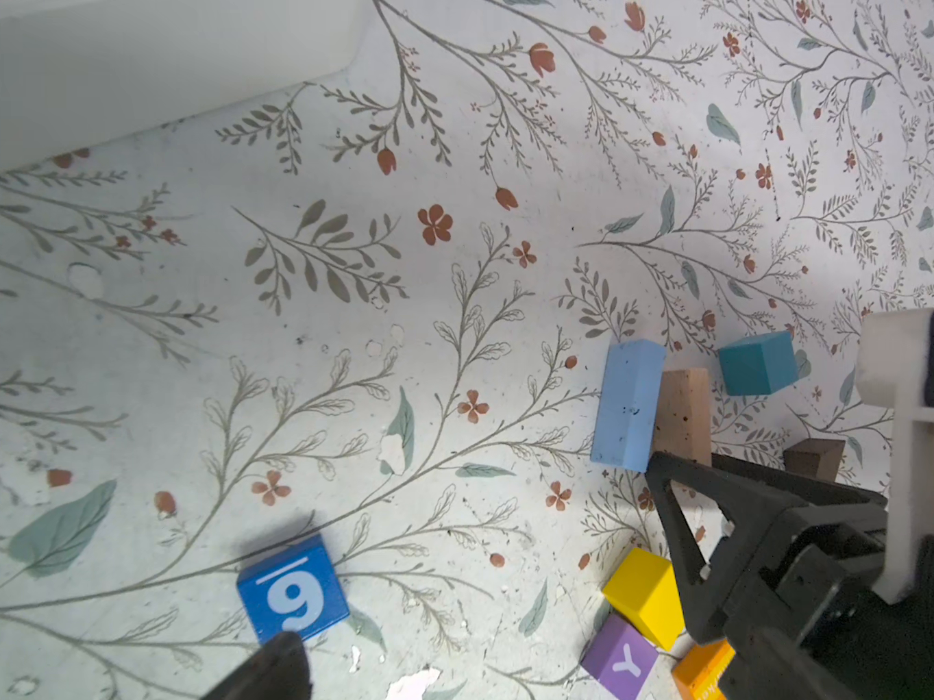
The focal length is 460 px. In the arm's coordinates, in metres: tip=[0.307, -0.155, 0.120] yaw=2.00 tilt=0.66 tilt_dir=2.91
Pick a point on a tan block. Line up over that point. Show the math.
Tan block: at (682, 428)
Spot straight below the gripper: (409, 531)
Gap right in the image ≈ 0.137 m
Gap up in the image ≈ 0.040 m
Image right, in the arm's axes = (cos(yaw), sin(yaw)) = (cos(2.00), sin(2.00)) = (-0.416, 0.909)
Image up, in the arm's axes = (-sin(yaw), cos(yaw)) = (-0.909, -0.416)
Move = gap right * image right + gap up * image up = 0.137 * (-0.416, 0.909) + 0.040 * (-0.909, -0.416) = (-0.093, 0.108) m
Goal = tip + move = (0.307, -0.155) + (-0.093, 0.108) = (0.214, -0.047) m
Length of the move = sqrt((-0.093)^2 + 0.108^2) = 0.143 m
Lined up to begin with (within 0.02 m)? 0.143 >= 0.02, so no
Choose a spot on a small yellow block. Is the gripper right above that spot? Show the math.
Small yellow block: at (641, 591)
Spot straight below the gripper: (409, 531)
Gap right in the image ≈ 0.108 m
Gap up in the image ≈ -0.035 m
Image right, in the arm's axes = (cos(yaw), sin(yaw)) = (cos(2.00), sin(2.00)) = (-0.416, 0.909)
Image up, in the arm's axes = (-sin(yaw), cos(yaw)) = (-0.909, -0.416)
Move = gap right * image right + gap up * image up = 0.108 * (-0.416, 0.909) + (-0.035) * (-0.909, -0.416) = (-0.013, 0.113) m
Goal = tip + move = (0.307, -0.155) + (-0.013, 0.113) = (0.294, -0.042) m
Length of the move = sqrt((-0.013)^2 + 0.113^2) = 0.114 m
Lined up (within 0.02 m)? 0.114 >= 0.02, so no
